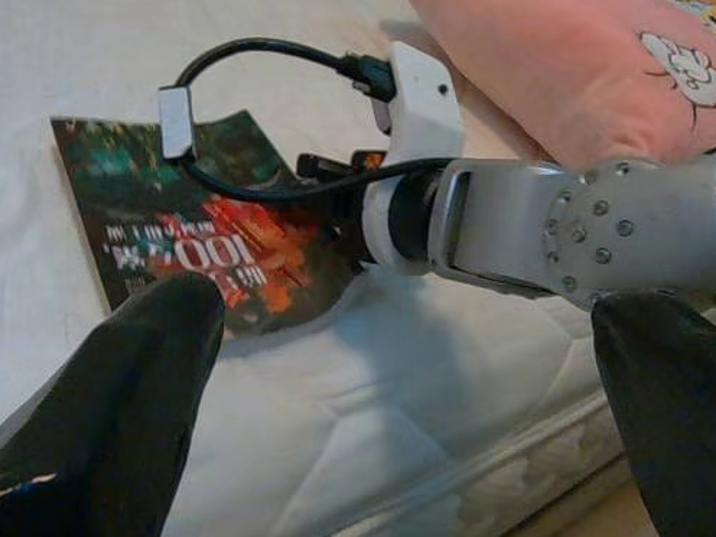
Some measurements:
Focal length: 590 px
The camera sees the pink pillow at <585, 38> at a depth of 17.4 inches.
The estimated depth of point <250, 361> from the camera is 12.0 inches.
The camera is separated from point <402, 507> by 14.0 inches.
